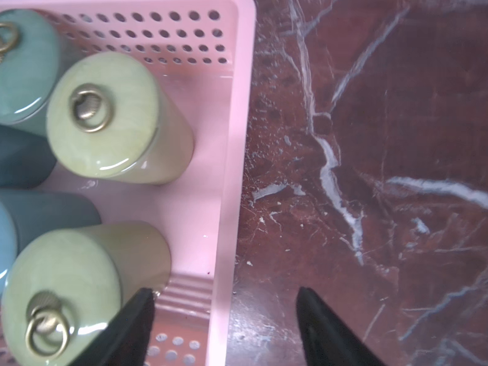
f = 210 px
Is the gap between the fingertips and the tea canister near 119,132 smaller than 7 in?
Yes.
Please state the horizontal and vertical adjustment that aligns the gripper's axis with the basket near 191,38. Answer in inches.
Go 1.1 in left and 4.3 in up.
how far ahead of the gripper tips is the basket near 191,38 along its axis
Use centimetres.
14.0 cm in the pointing direction.
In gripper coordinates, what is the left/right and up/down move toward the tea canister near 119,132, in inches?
Move 2.5 in left and 2.2 in up.
